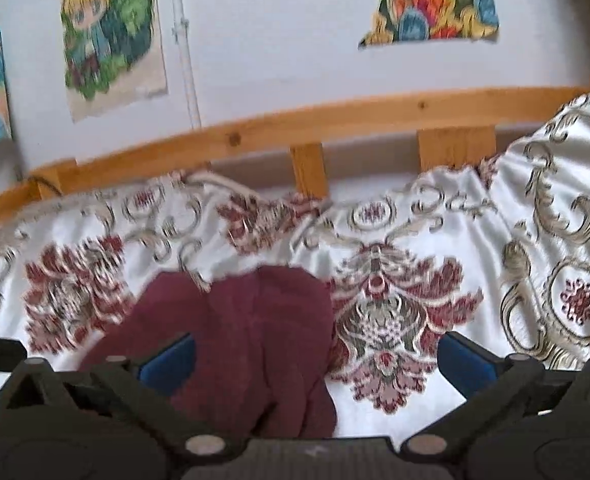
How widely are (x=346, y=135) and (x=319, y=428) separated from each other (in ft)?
1.38

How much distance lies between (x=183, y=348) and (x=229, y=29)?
2.023ft

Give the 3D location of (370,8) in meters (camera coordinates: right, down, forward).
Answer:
(0.117, -0.375, 0.520)

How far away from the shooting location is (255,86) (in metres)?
0.60

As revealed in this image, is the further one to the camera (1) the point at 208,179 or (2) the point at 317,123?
(1) the point at 208,179

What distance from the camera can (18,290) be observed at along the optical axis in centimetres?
37.9

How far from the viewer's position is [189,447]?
5.5cm

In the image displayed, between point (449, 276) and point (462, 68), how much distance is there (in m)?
0.39

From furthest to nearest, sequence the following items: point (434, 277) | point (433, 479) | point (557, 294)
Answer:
point (434, 277) > point (557, 294) > point (433, 479)

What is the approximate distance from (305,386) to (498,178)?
0.33 meters

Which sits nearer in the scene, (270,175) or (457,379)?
(457,379)

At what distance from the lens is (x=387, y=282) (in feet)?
1.10

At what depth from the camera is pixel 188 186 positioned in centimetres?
57.7

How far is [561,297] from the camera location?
25.7cm

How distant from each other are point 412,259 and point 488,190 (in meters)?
0.14

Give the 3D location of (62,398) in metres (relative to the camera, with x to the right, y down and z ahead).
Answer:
(-0.050, 0.033, 0.064)

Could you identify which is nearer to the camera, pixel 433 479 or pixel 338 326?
pixel 433 479

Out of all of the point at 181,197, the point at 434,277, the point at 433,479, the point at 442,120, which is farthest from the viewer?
the point at 181,197

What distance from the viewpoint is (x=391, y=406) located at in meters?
0.25

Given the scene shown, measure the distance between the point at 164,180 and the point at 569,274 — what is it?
1.863ft

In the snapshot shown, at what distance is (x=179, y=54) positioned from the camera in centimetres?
60.8

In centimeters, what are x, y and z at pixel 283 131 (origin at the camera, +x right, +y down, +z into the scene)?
(-1.9, -16.2, 55.2)

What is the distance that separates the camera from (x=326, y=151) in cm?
56.7
